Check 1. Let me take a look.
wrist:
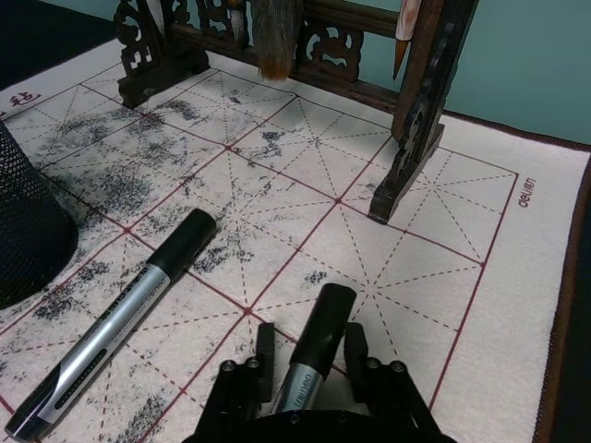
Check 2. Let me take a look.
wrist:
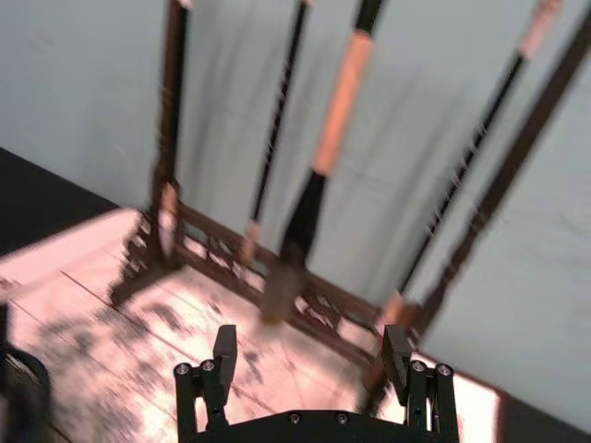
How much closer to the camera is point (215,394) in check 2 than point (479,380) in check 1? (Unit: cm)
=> 4.6 cm.
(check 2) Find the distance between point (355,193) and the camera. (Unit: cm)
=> 52.0 cm.
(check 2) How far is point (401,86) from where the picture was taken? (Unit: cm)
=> 43.4 cm.
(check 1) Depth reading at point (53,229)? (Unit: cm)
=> 20.9 cm.
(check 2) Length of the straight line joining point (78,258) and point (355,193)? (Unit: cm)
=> 36.9 cm.
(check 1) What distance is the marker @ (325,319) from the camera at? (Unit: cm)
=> 17.7 cm.
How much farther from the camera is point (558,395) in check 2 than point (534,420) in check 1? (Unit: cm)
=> 32.0 cm.
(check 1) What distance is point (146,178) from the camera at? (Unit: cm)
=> 26.5 cm.
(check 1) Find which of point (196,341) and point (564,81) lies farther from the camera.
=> Point (564,81).
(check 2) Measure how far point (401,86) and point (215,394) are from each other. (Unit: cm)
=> 41.1 cm.
